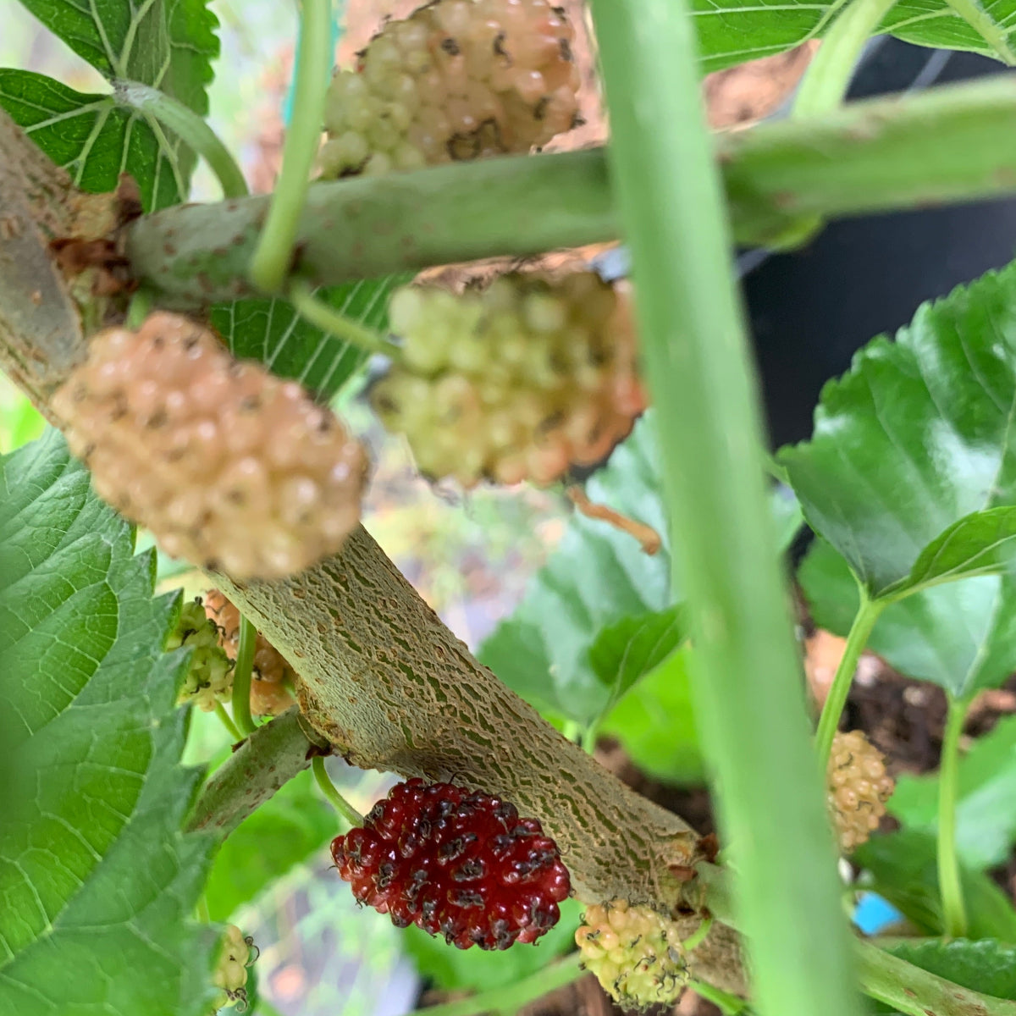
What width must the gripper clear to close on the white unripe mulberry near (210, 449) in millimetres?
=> 14
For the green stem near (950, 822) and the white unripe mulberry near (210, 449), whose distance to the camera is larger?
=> green stem
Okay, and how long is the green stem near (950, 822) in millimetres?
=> 32
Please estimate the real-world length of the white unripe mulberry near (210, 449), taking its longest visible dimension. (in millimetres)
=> 22
